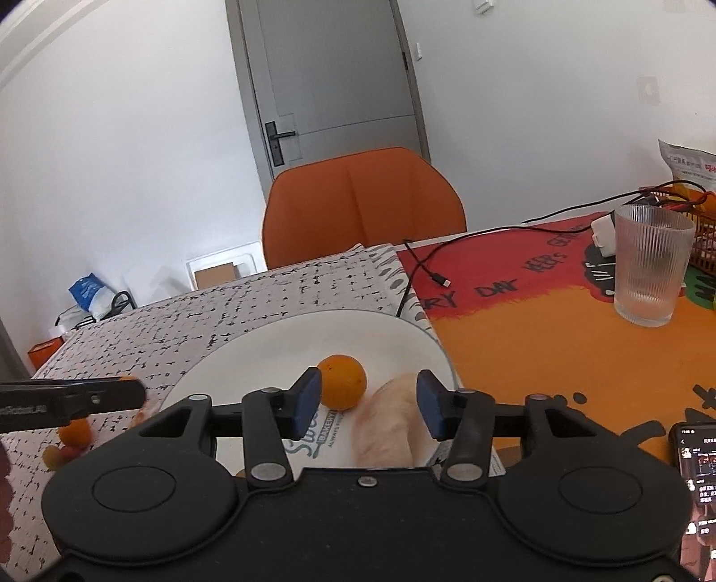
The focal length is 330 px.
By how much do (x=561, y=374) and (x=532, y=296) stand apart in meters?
0.127

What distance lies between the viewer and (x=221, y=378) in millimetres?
248

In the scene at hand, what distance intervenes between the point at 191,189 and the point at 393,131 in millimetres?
1100

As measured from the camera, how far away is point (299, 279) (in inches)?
18.42

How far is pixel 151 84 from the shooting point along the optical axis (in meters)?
1.242

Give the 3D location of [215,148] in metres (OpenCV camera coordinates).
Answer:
(-0.783, -0.757, 1.472)

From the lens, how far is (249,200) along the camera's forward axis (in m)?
1.613

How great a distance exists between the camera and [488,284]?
0.370 metres

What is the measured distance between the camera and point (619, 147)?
0.476m

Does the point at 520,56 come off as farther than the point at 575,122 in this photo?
Yes

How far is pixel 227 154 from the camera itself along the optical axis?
149.6cm

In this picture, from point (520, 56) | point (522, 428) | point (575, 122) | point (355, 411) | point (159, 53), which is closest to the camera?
point (522, 428)

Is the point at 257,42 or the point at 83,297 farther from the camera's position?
the point at 83,297

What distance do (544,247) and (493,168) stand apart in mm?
751

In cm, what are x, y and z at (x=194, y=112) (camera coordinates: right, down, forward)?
(-89.6, -94.7, 136.9)

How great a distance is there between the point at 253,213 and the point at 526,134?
1.348 metres

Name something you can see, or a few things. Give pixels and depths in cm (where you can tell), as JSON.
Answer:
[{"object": "orange fruit", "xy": [342, 381], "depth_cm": 21.0}, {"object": "ribbed glass", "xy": [651, 268]}, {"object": "plate", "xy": [268, 349], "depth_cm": 27.4}, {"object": "orange chair", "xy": [362, 201], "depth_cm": 79.7}, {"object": "phone", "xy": [696, 469]}]

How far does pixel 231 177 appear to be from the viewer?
5.080ft
